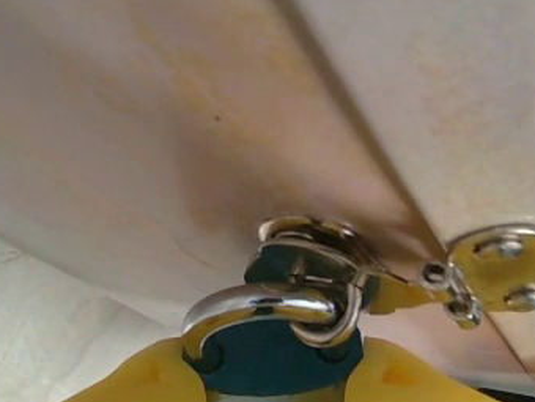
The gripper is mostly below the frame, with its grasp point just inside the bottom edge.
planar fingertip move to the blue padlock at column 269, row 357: Left by 0.1 centimetres, then up by 1.1 centimetres.
